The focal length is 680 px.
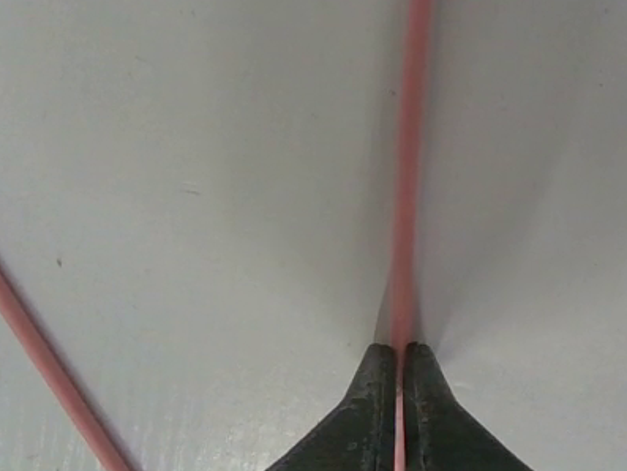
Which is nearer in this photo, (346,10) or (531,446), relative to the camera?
(346,10)

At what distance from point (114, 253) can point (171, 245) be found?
13 mm

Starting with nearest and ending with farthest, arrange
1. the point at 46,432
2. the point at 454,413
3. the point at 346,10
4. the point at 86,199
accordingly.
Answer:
the point at 454,413, the point at 346,10, the point at 86,199, the point at 46,432

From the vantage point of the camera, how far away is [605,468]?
0.149 m

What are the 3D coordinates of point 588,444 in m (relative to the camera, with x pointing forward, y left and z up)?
(0.148, -0.063, -0.048)

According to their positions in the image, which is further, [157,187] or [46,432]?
[46,432]

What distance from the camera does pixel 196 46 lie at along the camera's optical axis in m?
0.136

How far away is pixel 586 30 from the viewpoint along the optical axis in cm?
12.3

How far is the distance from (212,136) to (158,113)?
0.011 metres

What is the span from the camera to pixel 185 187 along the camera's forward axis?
0.145 meters

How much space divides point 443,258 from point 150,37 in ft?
0.234

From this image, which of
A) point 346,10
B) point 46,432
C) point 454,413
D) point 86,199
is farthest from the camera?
point 46,432

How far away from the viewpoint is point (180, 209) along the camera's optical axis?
5.79 inches

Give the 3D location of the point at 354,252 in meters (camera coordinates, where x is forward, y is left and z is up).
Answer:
(0.143, -0.009, -0.004)

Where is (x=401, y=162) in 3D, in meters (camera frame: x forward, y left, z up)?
(0.136, -0.018, 0.015)

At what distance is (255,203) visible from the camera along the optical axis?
0.472 ft

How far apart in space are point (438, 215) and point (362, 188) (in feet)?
0.054

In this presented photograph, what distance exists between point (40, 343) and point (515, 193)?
0.111m

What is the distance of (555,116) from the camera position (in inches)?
5.04

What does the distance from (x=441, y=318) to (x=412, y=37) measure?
58 millimetres

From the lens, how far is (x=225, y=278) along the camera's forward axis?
0.150 metres

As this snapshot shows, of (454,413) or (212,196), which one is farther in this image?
(212,196)

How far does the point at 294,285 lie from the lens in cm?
14.8
